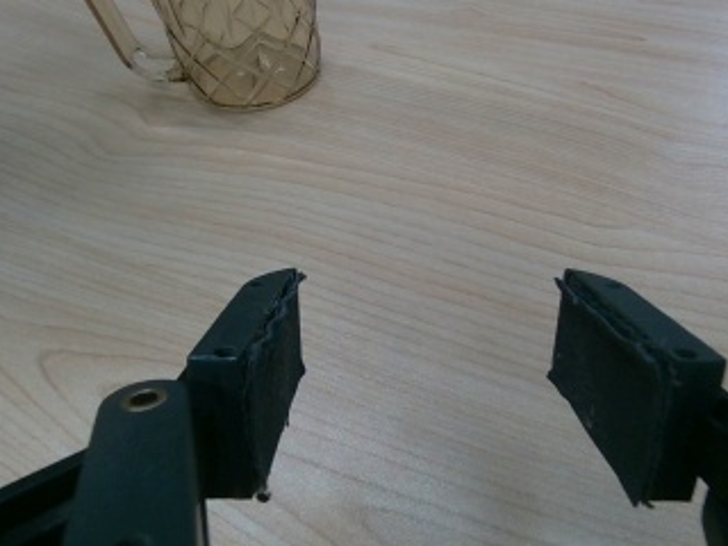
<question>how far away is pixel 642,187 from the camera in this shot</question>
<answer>approx. 19.4 centimetres</answer>
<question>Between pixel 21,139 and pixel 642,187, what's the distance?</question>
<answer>approx. 28.4 centimetres</answer>
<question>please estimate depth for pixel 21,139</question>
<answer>approx. 24.5 centimetres</answer>
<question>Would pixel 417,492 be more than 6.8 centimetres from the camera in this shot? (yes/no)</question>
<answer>yes</answer>
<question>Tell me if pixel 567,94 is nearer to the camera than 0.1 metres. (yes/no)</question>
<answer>no</answer>
